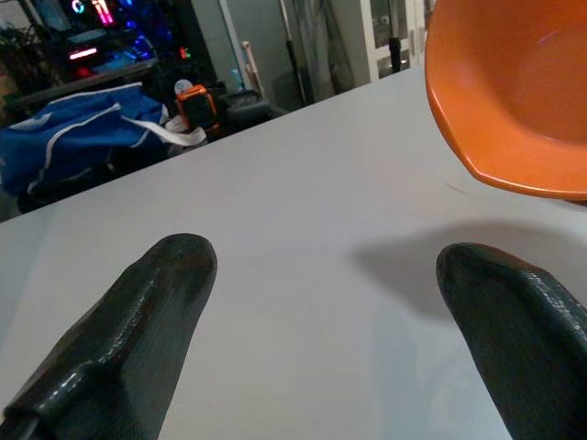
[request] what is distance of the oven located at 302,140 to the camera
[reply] I don't see the oven anywhere in the frame.
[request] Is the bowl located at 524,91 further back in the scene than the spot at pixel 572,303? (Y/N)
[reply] Y.
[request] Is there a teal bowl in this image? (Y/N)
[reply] N.
